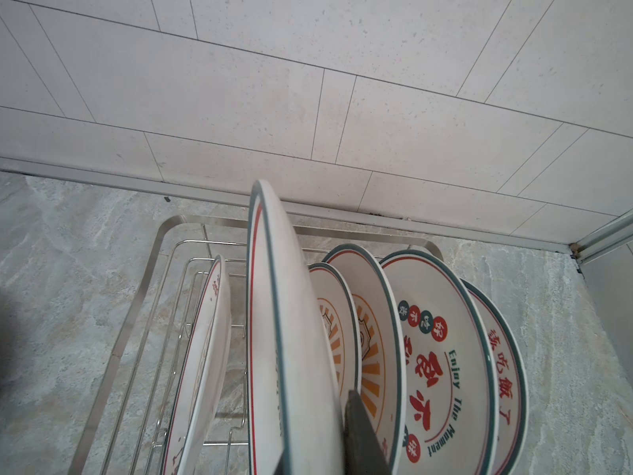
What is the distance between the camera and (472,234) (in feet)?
1.606

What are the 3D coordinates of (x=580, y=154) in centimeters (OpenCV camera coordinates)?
(37.2, -10.8, 37.2)

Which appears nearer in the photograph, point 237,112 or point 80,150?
point 237,112

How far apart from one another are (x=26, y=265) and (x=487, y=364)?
1.652ft

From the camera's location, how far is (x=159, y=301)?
343mm

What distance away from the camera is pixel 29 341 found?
0.299m

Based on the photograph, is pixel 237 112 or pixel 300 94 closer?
pixel 300 94

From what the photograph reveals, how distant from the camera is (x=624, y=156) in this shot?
369 mm

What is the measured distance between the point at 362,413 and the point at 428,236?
42.8 centimetres

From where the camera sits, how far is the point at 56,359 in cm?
29.4

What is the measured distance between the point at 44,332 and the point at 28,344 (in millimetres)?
16

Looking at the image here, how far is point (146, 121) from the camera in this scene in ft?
1.246

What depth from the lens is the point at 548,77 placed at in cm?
30.3

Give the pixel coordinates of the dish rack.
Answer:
(121,341)

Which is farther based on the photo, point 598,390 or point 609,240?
point 609,240

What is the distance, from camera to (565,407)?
341mm

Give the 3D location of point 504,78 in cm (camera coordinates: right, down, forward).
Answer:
(21.3, -16.6, 30.7)

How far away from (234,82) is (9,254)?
0.346 metres
